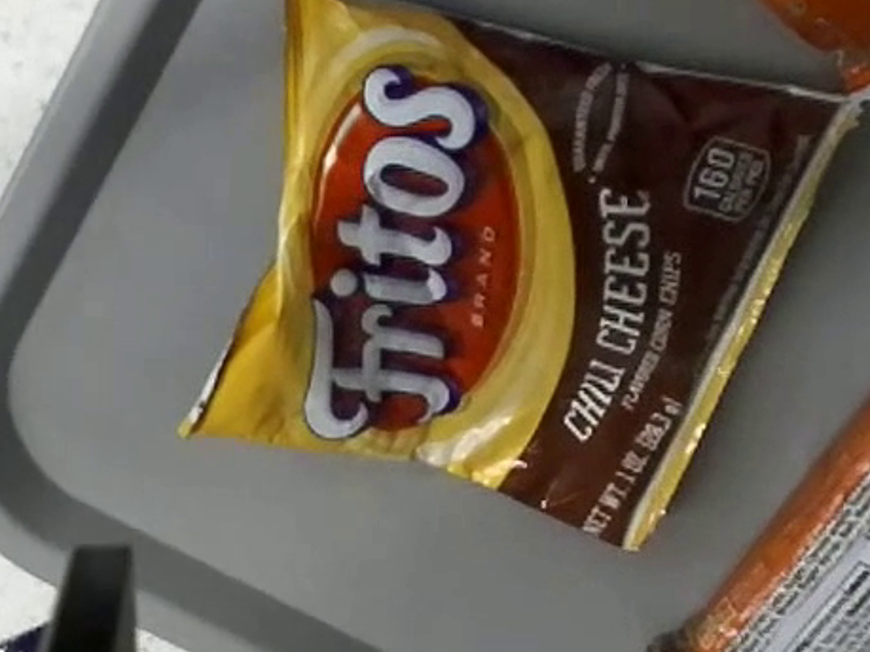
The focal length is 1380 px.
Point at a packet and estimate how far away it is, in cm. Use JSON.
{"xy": [543, 213], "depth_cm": 31.6}
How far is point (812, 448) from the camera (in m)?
0.371
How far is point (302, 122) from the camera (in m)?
0.305
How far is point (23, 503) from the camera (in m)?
0.381
